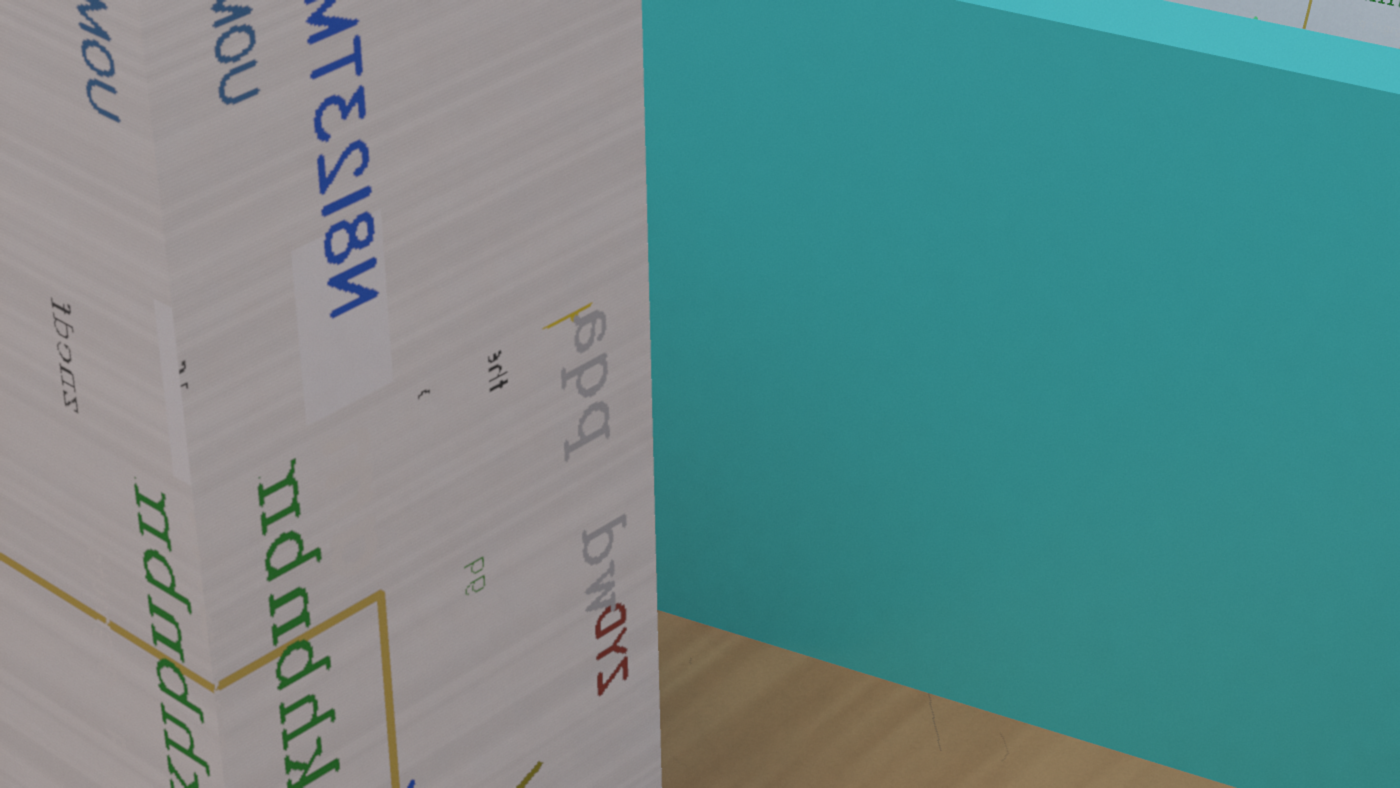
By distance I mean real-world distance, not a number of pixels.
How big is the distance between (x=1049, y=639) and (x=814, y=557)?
4.0 cm

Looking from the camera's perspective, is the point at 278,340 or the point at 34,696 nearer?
the point at 278,340

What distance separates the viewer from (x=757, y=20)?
1.611 feet

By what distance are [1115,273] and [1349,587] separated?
5.7 cm

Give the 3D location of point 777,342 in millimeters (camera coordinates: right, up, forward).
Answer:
(12, 8, 517)

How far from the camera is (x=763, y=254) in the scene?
511 mm

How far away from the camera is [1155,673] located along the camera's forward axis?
0.512 metres

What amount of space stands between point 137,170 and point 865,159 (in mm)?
237

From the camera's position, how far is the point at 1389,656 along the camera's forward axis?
1.604ft

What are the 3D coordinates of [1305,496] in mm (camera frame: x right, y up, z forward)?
(86, -15, 483)

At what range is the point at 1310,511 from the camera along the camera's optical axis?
1.587ft

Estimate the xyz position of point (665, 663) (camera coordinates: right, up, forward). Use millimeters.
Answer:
(-6, -43, 544)

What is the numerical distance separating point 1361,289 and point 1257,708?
0.245 ft

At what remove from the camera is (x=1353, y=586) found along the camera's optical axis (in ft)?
1.595

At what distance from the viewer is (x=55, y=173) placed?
0.275 m

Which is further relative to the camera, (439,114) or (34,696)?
(34,696)

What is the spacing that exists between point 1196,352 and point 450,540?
0.198 meters

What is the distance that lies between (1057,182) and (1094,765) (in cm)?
9.6

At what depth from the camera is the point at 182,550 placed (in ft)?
0.935

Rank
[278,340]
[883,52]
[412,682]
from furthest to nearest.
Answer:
[883,52], [412,682], [278,340]

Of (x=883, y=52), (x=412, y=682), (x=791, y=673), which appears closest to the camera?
(x=412, y=682)

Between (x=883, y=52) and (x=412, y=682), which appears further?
(x=883, y=52)

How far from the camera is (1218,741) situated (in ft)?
1.679
